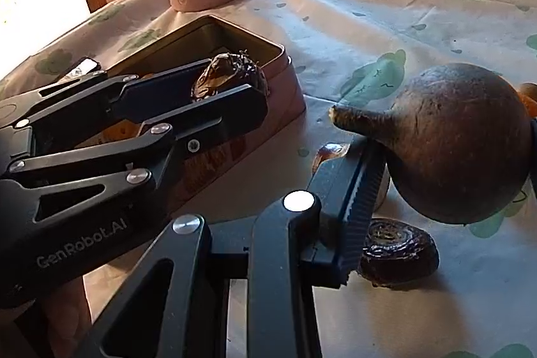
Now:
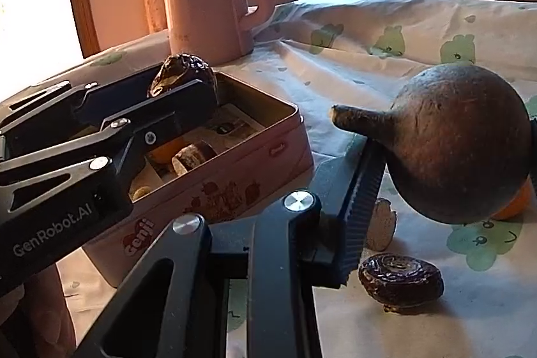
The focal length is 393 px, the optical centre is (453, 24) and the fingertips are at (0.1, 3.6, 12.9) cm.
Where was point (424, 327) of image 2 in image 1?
[417, 304]
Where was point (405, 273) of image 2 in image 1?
[392, 246]
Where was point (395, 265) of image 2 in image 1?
[383, 235]
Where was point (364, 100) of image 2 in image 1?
[364, 34]
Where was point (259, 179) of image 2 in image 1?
[247, 138]
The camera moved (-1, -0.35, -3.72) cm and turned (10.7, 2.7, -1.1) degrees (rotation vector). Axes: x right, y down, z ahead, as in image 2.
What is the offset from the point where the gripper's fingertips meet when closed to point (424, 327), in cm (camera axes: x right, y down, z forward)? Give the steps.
Match in image 1: (417, 304)
Lens distortion: too large to triangulate
Depth ≈ 14.9 cm
Right of the camera ≈ -1.4 cm
Down from the camera ≈ 14.8 cm
From the fingertips = (right, down, depth) - fingertips = (-1.4, 14.8, 14.9) - (0.1, 3.6, 12.9) = (-1.5, 11.2, 2.0) cm
Would the fingertips close on that exact spot? no
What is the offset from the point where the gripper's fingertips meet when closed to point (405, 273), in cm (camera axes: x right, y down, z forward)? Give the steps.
Match in image 1: (392, 246)
Lens distortion: too large to triangulate
Depth ≈ 15.9 cm
Right of the camera ≈ -2.3 cm
Down from the camera ≈ 11.9 cm
From the fingertips = (right, down, depth) - fingertips = (-2.3, 11.9, 15.9) - (0.1, 3.6, 12.9) = (-2.4, 8.3, 3.0) cm
Would the fingertips close on that exact spot? no
